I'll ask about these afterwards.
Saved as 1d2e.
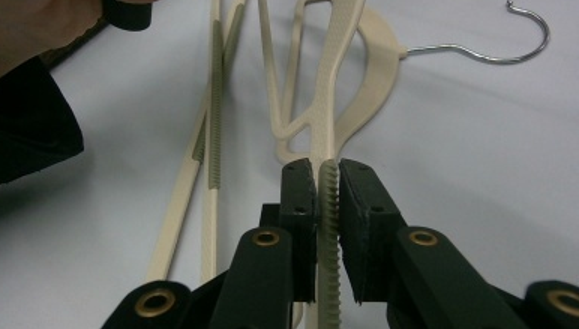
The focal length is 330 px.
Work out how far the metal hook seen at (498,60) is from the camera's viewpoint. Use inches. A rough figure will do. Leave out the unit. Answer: 7
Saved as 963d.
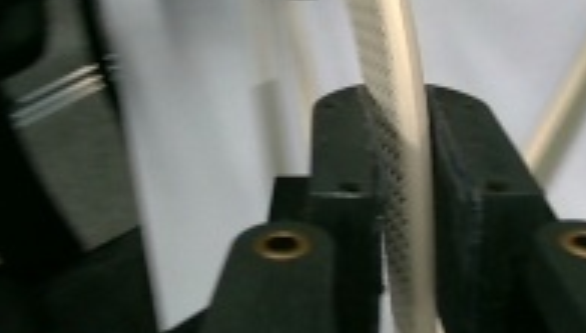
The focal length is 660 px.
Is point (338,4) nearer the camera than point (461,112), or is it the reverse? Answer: point (461,112)
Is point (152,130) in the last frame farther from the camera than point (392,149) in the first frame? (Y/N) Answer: Y
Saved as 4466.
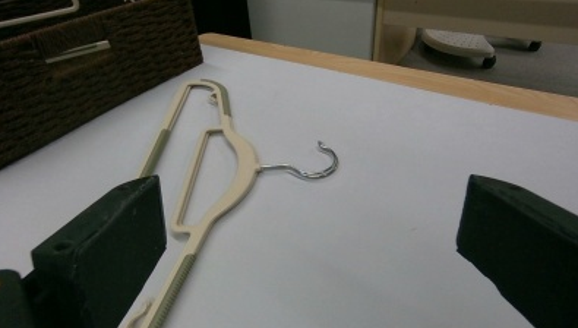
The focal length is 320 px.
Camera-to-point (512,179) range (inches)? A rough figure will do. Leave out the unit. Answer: 11
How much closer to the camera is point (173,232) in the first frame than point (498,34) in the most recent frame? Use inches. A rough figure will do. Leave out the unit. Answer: 41
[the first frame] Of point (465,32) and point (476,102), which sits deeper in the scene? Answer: point (465,32)
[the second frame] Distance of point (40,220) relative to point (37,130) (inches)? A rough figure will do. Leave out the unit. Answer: 41
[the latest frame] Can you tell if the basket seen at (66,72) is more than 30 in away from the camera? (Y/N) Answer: N
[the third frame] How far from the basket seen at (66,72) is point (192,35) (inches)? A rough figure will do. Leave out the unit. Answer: 8
